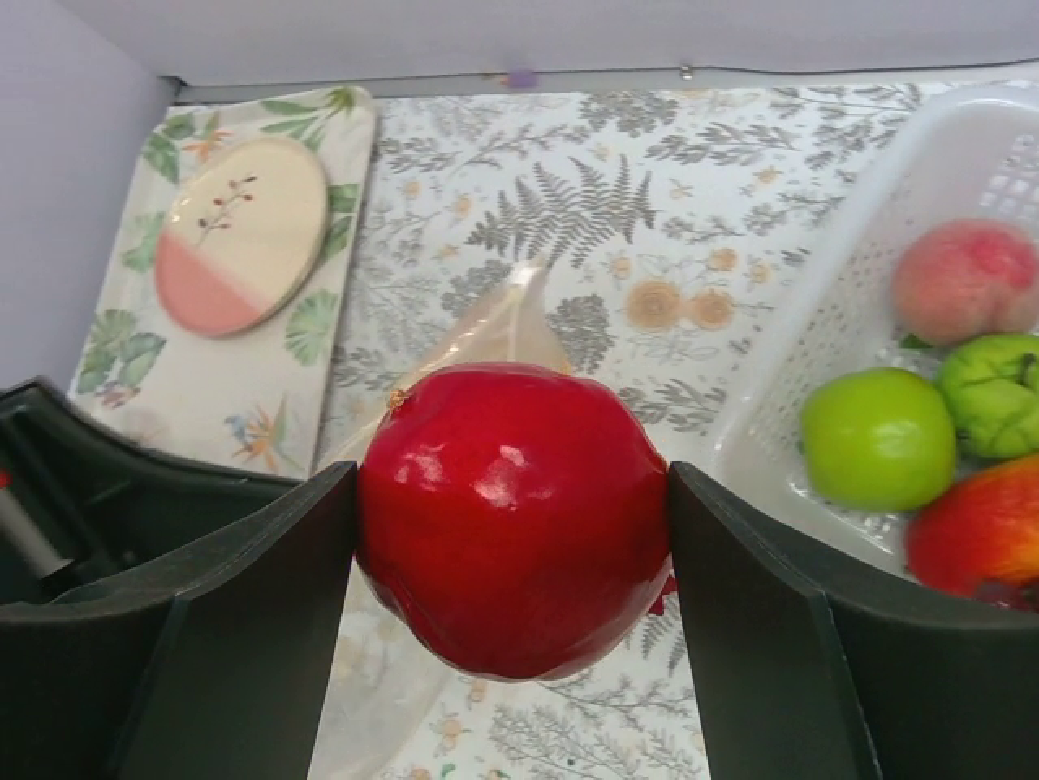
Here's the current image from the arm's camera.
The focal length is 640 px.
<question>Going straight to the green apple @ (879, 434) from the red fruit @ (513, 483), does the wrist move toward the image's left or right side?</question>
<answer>Right</answer>
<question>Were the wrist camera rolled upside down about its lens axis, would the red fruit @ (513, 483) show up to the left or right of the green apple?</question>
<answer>Right</answer>
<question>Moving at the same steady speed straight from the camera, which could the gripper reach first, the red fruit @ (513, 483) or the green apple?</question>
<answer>The red fruit</answer>
